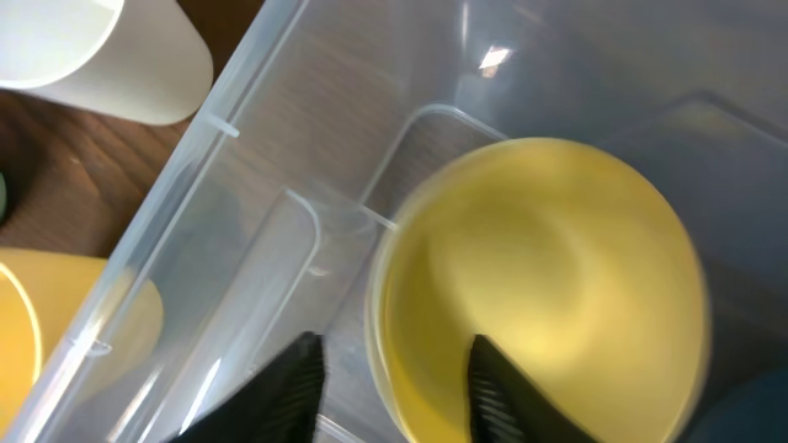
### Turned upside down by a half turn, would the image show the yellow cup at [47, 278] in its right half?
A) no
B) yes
B

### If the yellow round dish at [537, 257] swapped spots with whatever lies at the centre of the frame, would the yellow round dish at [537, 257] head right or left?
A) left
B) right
A

